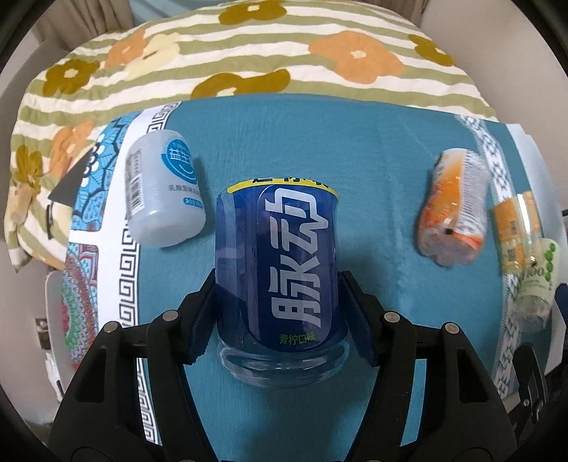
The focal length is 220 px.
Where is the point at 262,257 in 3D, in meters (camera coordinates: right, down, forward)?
(-0.007, 0.014, 0.079)

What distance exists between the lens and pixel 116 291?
6.31 inches

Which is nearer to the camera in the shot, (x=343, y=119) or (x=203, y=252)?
(x=203, y=252)

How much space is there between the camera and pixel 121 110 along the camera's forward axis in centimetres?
46.7

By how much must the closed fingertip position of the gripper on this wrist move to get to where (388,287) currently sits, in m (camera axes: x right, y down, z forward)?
(0.086, 0.021, 0.026)

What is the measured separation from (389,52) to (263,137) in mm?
646

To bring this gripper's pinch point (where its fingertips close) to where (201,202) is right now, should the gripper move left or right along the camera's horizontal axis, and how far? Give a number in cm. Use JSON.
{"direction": "left", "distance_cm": 5.9}

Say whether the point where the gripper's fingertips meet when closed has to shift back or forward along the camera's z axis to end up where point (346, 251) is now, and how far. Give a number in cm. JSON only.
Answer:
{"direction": "forward", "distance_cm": 3.6}

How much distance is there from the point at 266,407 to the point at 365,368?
3.50 inches

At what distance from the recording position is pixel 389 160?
187 millimetres

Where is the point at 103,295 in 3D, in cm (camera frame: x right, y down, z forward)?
(-18.5, 7.8, 15.9)

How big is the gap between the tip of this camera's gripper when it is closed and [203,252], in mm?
75

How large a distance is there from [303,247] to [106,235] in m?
0.214

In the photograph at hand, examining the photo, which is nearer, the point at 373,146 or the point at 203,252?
the point at 203,252

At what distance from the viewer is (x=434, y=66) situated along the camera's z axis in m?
0.460

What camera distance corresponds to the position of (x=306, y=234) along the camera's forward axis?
0.084 m

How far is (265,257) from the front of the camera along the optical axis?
0.260ft

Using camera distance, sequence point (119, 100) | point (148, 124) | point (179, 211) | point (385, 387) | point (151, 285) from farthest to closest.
point (119, 100)
point (148, 124)
point (151, 285)
point (179, 211)
point (385, 387)

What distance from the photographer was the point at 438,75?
44.4 cm

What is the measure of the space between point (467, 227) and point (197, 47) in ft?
2.599

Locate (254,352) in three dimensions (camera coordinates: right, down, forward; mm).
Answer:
(-11, 51, 73)

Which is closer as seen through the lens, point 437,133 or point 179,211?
point 179,211

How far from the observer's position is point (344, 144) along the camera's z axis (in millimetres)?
192

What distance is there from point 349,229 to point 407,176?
0.082 meters

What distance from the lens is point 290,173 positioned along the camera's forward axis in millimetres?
185

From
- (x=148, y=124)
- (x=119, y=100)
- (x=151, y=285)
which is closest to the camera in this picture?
(x=151, y=285)

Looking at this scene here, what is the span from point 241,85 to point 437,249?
0.505 m
